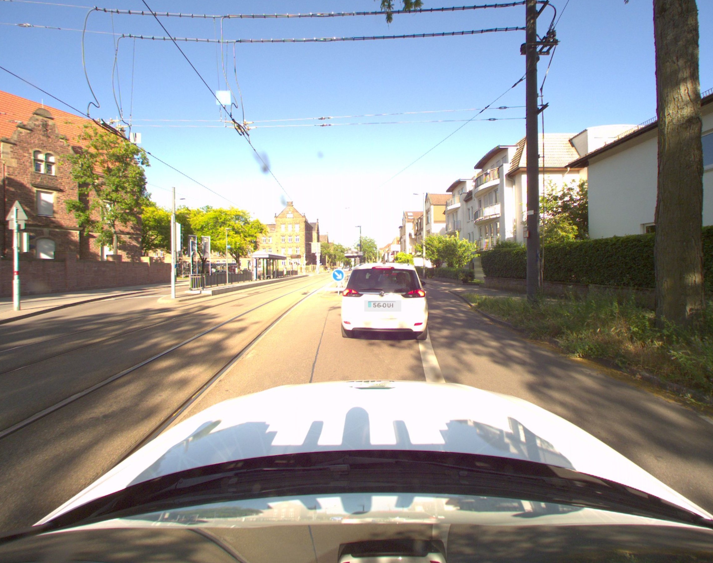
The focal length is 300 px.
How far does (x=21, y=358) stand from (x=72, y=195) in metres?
37.9

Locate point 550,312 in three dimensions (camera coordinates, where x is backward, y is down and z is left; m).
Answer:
(-6.17, 0.63, -4.02)

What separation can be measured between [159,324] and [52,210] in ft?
115

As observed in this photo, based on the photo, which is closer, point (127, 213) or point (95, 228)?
point (95, 228)

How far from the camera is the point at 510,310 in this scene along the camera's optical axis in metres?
7.73

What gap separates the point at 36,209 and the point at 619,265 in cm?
4577

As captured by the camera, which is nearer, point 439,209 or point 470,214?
point 470,214

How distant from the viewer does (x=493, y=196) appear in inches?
1022

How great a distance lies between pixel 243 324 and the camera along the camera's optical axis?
8379mm

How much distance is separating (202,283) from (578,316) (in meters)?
20.6

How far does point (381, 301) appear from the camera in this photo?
19.6 feet

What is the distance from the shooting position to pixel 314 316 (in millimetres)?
9544

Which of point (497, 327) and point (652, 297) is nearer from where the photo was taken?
point (652, 297)

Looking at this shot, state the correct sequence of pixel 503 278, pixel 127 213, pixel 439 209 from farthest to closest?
pixel 439 209 → pixel 127 213 → pixel 503 278

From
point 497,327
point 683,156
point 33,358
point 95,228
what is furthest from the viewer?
point 95,228

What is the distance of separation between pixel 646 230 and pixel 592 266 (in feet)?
20.3

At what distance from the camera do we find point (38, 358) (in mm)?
5890

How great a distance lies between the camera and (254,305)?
1290cm

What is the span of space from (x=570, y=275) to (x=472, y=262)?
20.7 m

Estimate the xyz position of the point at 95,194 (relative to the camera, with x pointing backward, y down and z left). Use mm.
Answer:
(-31071, -8741, 26247)

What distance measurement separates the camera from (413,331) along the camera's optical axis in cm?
587

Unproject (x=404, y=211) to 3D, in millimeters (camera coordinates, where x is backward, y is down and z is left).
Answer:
(-68101, -15767, -11165)

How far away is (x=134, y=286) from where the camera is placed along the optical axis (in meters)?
28.0
